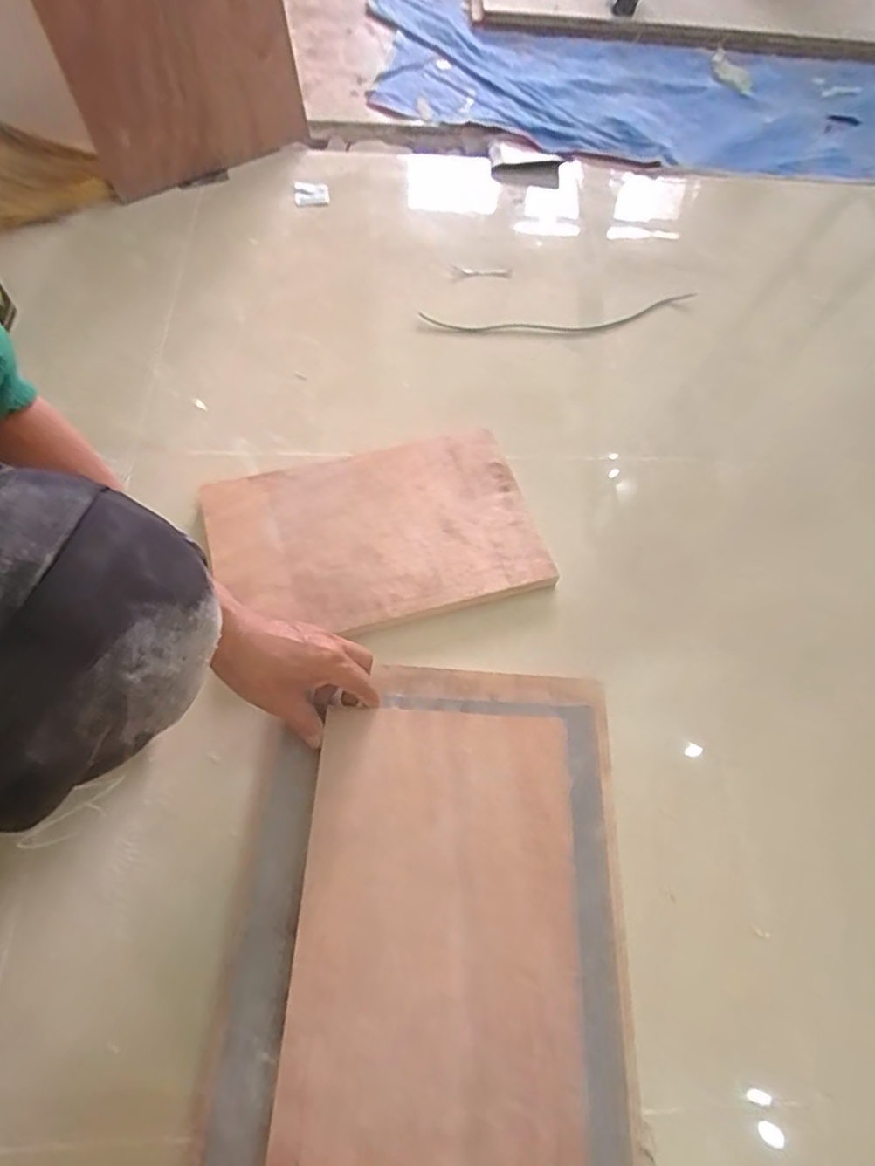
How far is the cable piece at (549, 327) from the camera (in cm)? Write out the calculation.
Opposite edges: (418, 319), (692, 298)
Real size ≈ 38.4 cm
Size in the image = √((692 − 418)² + (319 − 298)²) = 275 px
Focal length ≈ 620 px
Distance = focal length × real size ÷ size in the image = 620 × 38.4 ÷ 275 = 86.6 cm
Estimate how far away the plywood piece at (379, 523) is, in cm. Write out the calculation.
Opposite edges: (212, 573), (526, 509)
Real size ≈ 33.5 cm
Size in the image = √((526 − 212)² + (573 − 509)²) = 320 px
Distance = focal length × real size ÷ size in the image = 620 × 33.5 ÷ 320 = 64.9 cm
